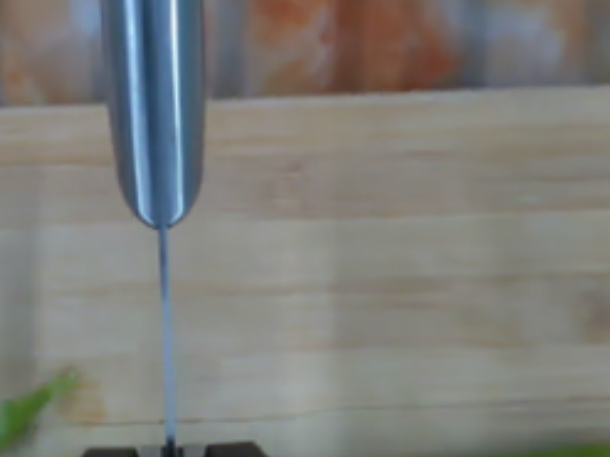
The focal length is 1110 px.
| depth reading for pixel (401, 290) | 350 millimetres |
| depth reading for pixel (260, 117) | 348 millimetres |
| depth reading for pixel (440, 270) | 351 millimetres |
